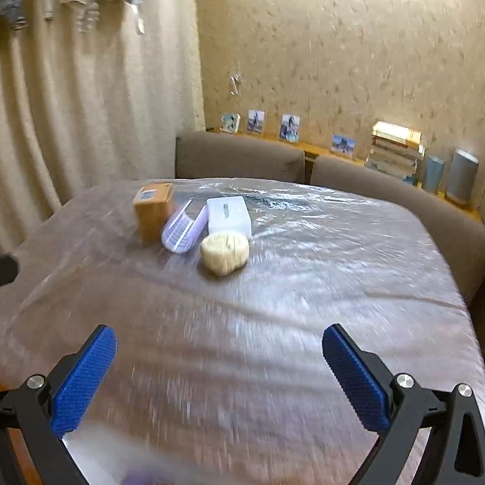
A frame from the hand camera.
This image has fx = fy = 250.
the box near <154, 200> tip-to-tip length - 78mm
